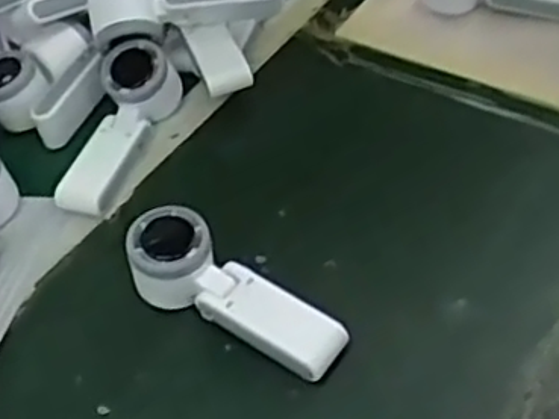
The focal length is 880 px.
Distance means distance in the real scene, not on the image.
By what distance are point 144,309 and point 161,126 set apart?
0.622 ft

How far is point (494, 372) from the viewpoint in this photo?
571 mm

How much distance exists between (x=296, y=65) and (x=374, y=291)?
251 millimetres

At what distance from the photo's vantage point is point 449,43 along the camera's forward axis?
857 millimetres

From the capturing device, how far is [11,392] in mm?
602

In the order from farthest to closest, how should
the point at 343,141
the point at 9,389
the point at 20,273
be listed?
the point at 343,141 → the point at 20,273 → the point at 9,389

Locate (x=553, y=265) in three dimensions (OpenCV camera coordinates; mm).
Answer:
(195, 40, 619)

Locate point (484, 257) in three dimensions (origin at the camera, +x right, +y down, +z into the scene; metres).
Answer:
(0.150, 0.035, 0.638)

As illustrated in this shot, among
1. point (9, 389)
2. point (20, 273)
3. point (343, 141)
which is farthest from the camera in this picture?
point (343, 141)

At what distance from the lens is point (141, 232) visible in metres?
0.621

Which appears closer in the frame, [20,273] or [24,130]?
[20,273]

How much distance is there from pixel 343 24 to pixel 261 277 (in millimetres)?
328

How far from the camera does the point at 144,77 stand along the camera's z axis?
0.744 meters

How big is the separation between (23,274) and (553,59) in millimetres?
509

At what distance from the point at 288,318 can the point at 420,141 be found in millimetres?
226

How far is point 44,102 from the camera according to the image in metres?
0.788

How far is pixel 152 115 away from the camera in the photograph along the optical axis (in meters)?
0.761

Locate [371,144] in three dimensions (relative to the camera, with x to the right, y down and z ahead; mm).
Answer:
(80, -56, 755)

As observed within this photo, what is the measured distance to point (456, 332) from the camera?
1.946 ft

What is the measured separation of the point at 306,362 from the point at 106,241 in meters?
0.203

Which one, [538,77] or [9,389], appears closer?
[9,389]

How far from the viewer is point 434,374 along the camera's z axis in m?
0.567

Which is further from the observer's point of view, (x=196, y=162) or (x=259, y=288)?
(x=196, y=162)
